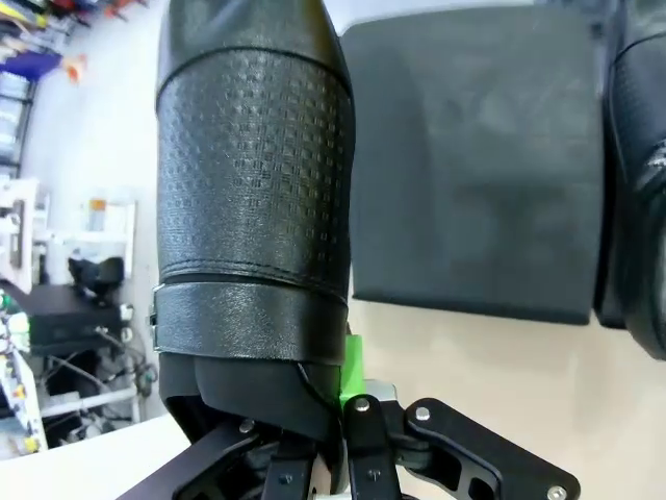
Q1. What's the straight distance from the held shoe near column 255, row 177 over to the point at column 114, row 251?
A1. 254 centimetres.

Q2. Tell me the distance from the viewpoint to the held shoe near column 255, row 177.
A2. 10 centimetres.

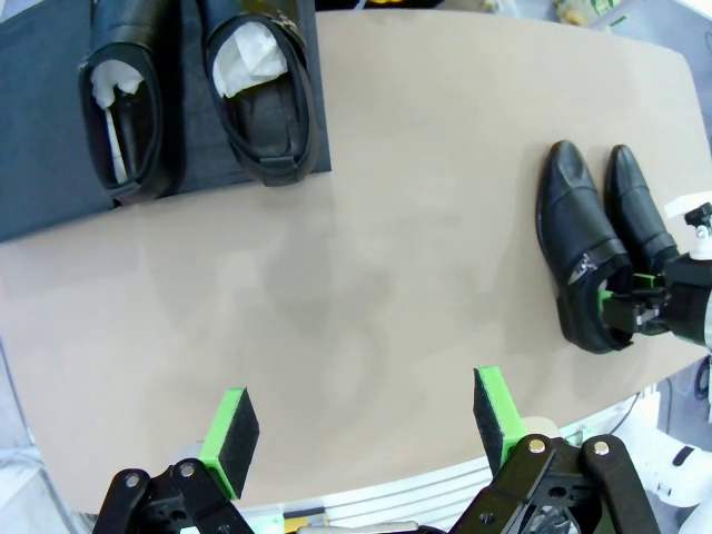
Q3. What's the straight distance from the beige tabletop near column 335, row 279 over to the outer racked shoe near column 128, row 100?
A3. 28 centimetres.

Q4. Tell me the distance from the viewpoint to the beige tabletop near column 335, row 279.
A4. 45 centimetres.

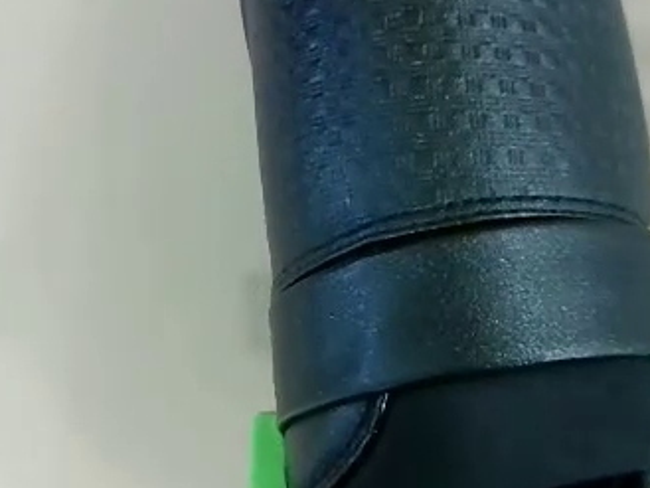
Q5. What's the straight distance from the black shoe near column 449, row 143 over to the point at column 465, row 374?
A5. 3 centimetres.

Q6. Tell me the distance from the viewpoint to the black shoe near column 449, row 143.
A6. 9 centimetres.

